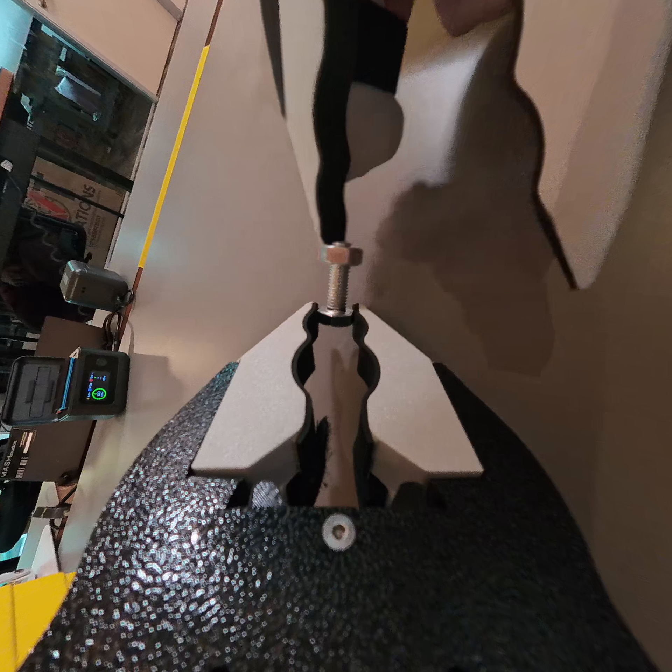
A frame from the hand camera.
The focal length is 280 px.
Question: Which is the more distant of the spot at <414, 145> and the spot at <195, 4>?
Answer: spot at <195, 4>

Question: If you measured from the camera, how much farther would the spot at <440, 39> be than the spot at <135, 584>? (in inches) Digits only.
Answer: 4.4

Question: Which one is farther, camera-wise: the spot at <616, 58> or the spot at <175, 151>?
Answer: spot at <175, 151>

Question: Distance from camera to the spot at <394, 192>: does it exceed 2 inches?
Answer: Yes.

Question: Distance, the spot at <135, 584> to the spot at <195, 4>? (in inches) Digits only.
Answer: 29.8

